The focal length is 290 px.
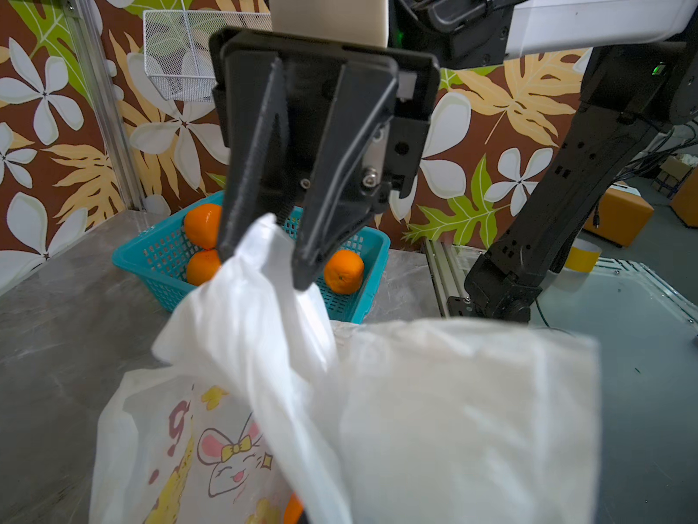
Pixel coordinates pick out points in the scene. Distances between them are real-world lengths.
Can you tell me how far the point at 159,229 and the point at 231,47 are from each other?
1.379 ft

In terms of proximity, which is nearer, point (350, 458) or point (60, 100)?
point (350, 458)

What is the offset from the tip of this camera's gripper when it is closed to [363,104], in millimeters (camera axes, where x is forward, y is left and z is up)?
(5, -5, 101)

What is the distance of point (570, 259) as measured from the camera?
2.259 feet

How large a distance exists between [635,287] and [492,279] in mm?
555

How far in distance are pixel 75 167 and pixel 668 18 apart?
86.8 cm

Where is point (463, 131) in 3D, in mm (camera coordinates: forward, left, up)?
(584, -230, 244)

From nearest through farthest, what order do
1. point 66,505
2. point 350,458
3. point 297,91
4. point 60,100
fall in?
point 350,458
point 297,91
point 66,505
point 60,100

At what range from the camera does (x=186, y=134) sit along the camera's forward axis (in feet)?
2.113

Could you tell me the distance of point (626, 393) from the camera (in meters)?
0.450

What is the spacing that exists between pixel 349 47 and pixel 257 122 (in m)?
0.054

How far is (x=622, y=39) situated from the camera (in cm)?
23.1

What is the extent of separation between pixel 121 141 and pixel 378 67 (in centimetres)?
77.2

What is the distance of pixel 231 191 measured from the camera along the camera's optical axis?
0.294ft

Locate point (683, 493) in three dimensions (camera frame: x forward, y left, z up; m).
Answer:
(0.349, -0.398, -0.258)

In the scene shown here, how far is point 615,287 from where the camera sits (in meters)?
0.672

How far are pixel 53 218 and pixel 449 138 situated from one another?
2.543ft

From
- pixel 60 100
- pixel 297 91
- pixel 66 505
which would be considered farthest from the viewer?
pixel 60 100

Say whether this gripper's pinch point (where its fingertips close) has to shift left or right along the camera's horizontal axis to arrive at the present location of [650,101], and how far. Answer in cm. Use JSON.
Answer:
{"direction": "right", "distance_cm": 28.1}

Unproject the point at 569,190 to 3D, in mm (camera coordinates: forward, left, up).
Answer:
(331, -250, 76)

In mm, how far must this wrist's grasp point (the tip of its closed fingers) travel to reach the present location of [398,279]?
512

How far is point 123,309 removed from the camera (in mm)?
458

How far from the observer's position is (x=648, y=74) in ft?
0.889

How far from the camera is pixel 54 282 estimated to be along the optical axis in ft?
1.587

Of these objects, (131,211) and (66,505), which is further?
(131,211)

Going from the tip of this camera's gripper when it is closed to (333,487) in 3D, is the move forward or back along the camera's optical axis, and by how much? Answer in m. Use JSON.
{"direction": "back", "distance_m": 0.031}
